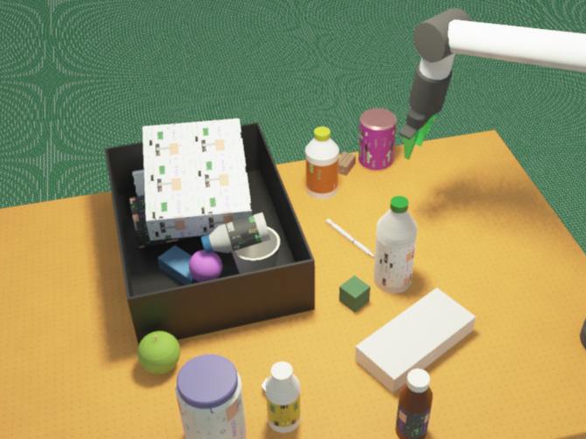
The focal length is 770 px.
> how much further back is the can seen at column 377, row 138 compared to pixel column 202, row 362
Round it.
Just about 0.5 m.
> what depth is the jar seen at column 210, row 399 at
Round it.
Approximately 1.0 m.
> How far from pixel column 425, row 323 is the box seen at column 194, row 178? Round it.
Close to 0.5 m.
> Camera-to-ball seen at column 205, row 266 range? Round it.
Estimated at 1.3 m.
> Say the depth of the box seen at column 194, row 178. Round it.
It's about 1.4 m away.
